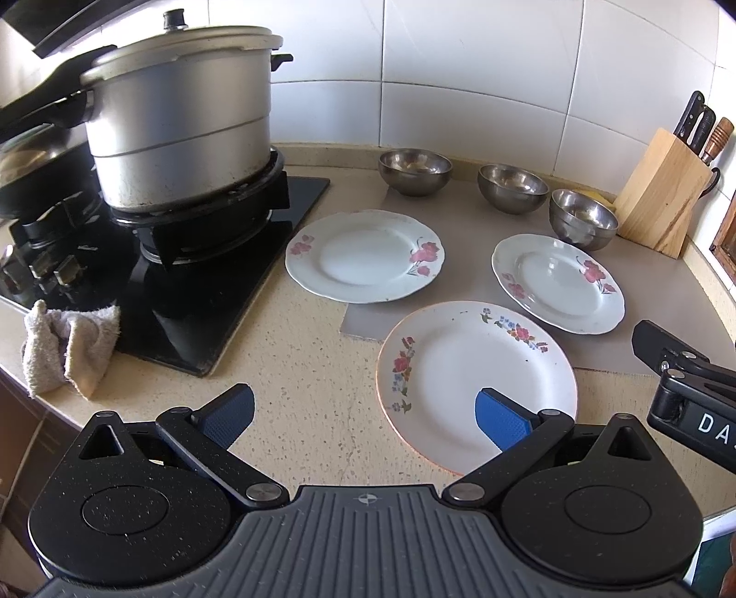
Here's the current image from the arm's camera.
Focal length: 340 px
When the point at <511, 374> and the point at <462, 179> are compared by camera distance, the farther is the point at <462, 179>.
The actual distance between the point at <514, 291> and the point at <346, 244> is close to 20 cm.
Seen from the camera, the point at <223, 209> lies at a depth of 35 cm.
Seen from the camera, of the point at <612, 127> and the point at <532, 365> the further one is the point at <612, 127>.
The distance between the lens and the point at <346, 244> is 40 cm.
